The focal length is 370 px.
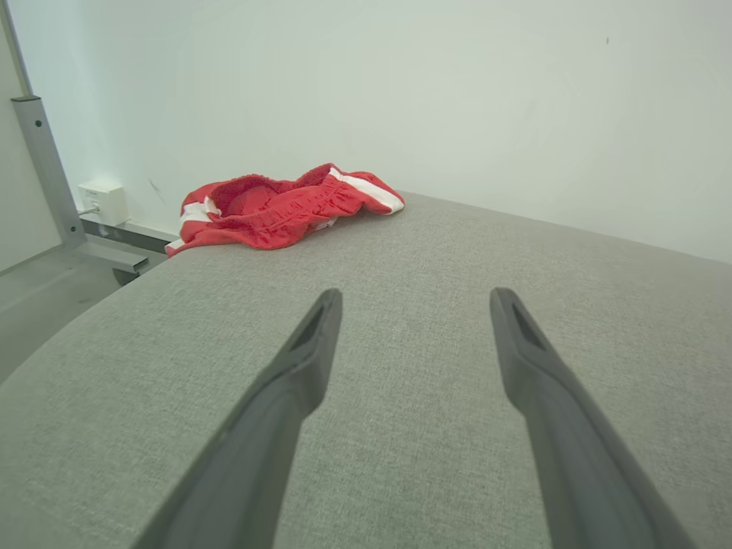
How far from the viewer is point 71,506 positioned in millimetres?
193

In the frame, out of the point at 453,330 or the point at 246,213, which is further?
the point at 246,213

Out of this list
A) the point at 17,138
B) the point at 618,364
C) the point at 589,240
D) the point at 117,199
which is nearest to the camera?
the point at 618,364

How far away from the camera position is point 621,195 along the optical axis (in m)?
0.588

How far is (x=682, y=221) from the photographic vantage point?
56.9 centimetres

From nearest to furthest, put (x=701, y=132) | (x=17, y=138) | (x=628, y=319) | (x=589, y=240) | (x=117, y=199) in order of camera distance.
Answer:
(x=628, y=319), (x=589, y=240), (x=701, y=132), (x=17, y=138), (x=117, y=199)

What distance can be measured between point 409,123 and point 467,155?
0.387 ft

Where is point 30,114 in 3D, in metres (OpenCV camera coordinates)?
(-0.639, -0.305, 0.758)

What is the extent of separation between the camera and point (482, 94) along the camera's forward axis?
1.977 feet

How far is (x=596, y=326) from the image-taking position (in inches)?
10.92

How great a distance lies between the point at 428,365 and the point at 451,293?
0.083 m

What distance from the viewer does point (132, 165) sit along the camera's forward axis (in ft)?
3.004

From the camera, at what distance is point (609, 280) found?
33.9cm

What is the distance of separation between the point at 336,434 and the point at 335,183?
274 millimetres

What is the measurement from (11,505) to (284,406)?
222mm

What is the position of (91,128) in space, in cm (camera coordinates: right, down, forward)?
(-62.5, -33.3, 90.8)

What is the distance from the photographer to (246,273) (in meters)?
0.341

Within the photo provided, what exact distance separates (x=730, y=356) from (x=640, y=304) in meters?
0.077

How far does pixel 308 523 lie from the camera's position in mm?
181

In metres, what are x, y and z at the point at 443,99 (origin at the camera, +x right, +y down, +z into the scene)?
(0.133, -0.299, 0.627)

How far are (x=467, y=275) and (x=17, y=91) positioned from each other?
91.2cm

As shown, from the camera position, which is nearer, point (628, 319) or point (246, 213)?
point (628, 319)

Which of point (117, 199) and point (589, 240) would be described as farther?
point (117, 199)
